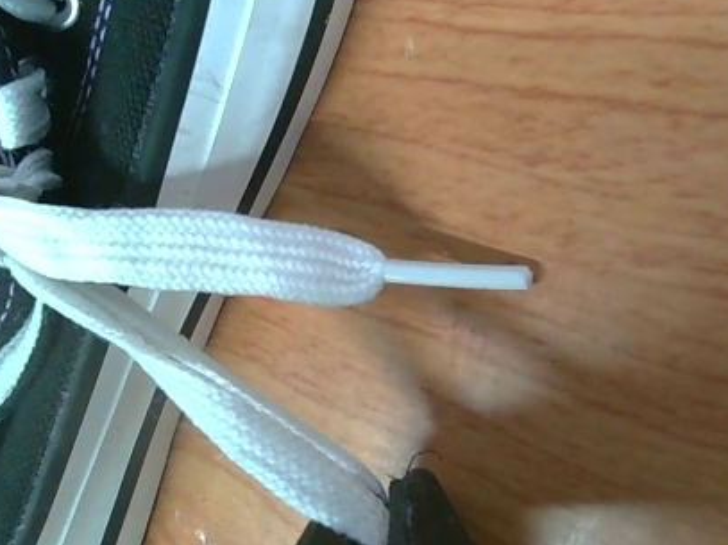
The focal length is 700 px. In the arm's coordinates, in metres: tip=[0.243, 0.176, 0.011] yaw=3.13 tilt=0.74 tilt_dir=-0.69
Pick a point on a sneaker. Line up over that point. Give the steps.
Sneaker: at (115, 9)
Going straight down, the gripper lands at: (407, 496)
Offset right in the picture ≈ -0.030 m
Offset up in the picture ≈ 0.068 m
Picture right, in the arm's axes = (cos(yaw), sin(yaw)) = (cos(3.13), sin(3.13)) = (-1.000, 0.012)
Picture up, in the arm's axes = (-sin(yaw), cos(yaw)) = (-0.012, -1.000)
Move = offset right × picture right + offset up × picture up = -0.030 × (-1.000, 0.012) + 0.068 × (-0.012, -1.000) = (0.029, -0.068) m
Target = tip + move = (0.243, 0.176) + (0.029, -0.068) = (0.272, 0.108) m
Length of the move = √(0.029² + (-0.068)²) = 0.074 m
Lined up already (within 0.02 m)? 0.074 ≥ 0.02, so no
